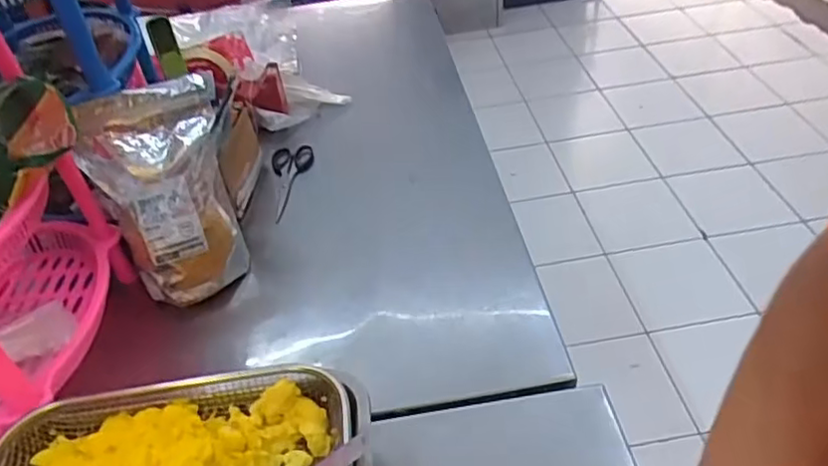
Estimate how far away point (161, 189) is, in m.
0.645
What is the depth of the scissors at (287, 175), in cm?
90.6
